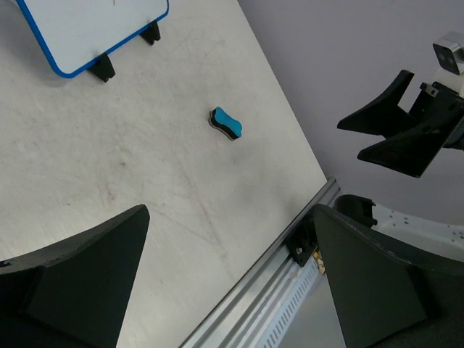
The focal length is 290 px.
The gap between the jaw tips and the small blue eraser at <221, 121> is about 16 inches.
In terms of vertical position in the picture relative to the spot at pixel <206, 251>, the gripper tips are further up.
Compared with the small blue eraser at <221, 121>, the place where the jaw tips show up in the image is lower.
